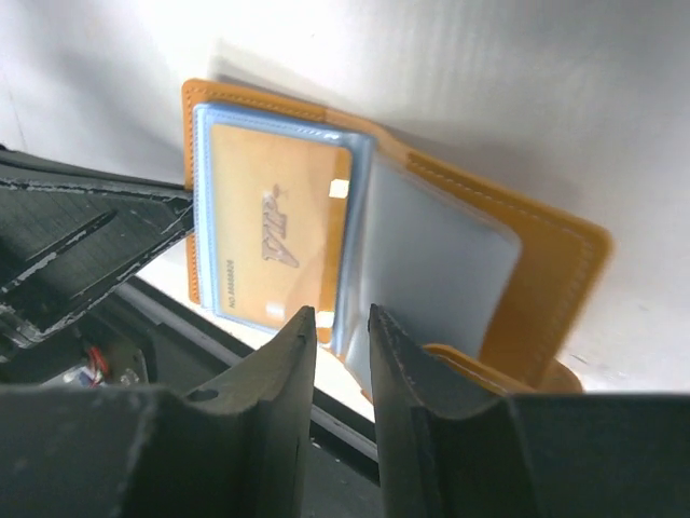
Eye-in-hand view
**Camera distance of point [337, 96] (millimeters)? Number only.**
151

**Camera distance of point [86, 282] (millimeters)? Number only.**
176

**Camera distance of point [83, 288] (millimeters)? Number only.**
176

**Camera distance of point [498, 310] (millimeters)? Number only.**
127

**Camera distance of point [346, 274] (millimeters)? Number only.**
155

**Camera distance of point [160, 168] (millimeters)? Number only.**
218

